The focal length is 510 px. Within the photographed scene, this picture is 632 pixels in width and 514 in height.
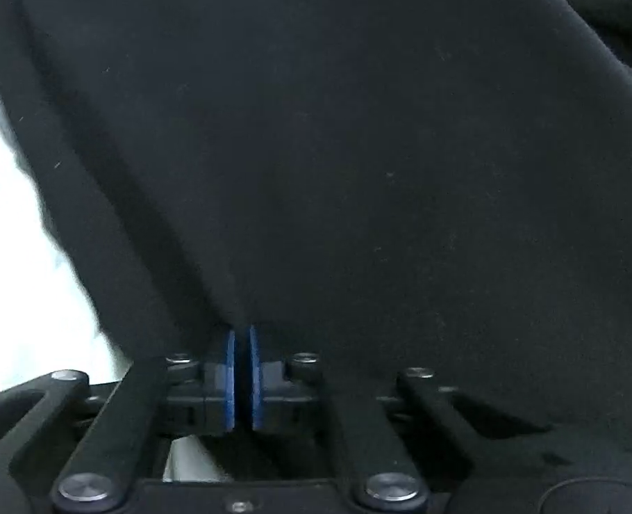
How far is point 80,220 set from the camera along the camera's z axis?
0.16 meters

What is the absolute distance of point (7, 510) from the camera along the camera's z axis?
0.158ft

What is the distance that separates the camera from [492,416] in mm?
86

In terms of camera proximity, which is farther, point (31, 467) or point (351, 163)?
point (351, 163)

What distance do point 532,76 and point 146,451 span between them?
16.0 centimetres

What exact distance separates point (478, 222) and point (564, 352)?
0.156 feet

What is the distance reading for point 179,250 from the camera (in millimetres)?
155

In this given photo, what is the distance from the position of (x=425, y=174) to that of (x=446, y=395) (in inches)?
3.33

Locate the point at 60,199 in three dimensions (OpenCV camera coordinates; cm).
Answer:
(-8.5, -1.9, 16.1)

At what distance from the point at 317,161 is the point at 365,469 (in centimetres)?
11.8

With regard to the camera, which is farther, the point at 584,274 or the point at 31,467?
the point at 584,274

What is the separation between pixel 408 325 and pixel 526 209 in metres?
0.06

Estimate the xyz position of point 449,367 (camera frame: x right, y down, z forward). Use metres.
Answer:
(0.037, 0.030, 0.140)

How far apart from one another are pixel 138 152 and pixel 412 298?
9.8 cm

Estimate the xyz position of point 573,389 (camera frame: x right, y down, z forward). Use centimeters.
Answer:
(7.5, 3.8, 13.5)

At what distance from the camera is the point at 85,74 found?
0.582 feet

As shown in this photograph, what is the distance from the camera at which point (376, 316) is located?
14.6 centimetres

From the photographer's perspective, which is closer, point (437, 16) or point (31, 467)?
point (31, 467)

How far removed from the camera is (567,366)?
5.38 inches

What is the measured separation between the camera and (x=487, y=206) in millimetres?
157

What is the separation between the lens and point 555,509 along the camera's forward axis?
2.18 inches
